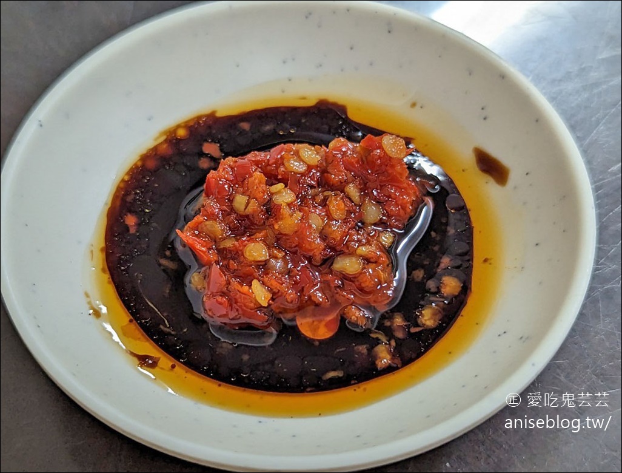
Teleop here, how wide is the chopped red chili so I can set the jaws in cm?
3.8 centimeters
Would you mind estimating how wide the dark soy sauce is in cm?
6.1 centimeters
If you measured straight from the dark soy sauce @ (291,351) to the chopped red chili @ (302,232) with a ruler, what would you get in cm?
1.9 centimeters
